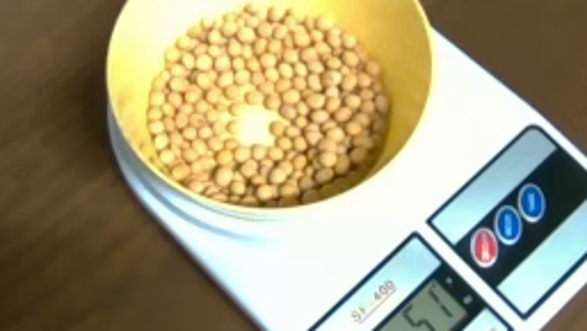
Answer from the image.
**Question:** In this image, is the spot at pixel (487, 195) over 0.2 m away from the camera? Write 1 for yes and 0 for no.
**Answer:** 1

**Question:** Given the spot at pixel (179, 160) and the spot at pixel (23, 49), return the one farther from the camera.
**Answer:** The spot at pixel (23, 49) is deeper.

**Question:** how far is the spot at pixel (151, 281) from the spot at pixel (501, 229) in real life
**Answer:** They're about 0.150 m apart.

